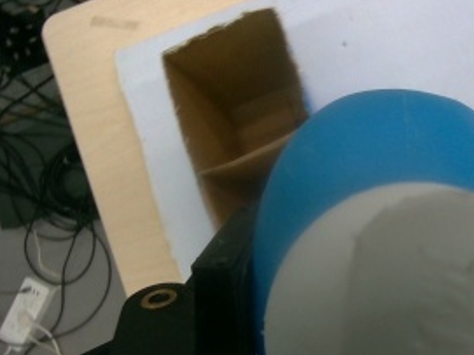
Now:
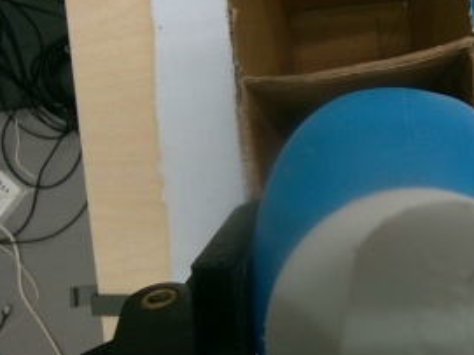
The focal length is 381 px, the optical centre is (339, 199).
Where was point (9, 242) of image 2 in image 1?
[48, 338]
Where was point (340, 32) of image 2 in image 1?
[265, 113]
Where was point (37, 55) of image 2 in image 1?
[42, 171]
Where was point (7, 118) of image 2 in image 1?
[26, 230]
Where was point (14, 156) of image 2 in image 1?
[38, 262]
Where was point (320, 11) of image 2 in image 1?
[249, 103]
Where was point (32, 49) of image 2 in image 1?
[37, 167]
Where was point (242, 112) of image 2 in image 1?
[201, 191]
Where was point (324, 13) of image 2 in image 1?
[251, 103]
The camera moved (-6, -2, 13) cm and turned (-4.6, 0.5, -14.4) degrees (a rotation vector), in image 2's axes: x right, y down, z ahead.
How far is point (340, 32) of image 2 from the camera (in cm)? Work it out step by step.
In image 1: (265, 113)
Lens distortion: small
With the camera's turn undone = (265, 113) rotated by (4.6, -0.5, 14.4) degrees = (288, 64)
Disparity in x = 288 - 340 = -52 px
Pixels from centre = 288 - 339 = -51 px
Depth = (focal length * move right - pixels from centre * move ahead) / disparity = (381 * (-6) - (-51) * 13) / (-52) = (-2286 - (-663)) / (-52) = -1623 / (-52) = 31.2 cm
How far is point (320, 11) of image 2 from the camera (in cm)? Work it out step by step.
In image 1: (249, 103)
Lens distortion: small
With the camera's turn undone = (249, 103) rotated by (4.6, -0.5, 14.4) degrees = (274, 49)
Disparity in x = 274 - 320 = -46 px
Pixels from centre = 274 - 339 = -65 px
Depth = (focal length * move right - pixels from centre * move ahead) / disparity = (381 * (-6) - (-65) * 13) / (-46) = (-2286 - (-845)) / (-46) = -1441 / (-46) = 31.3 cm
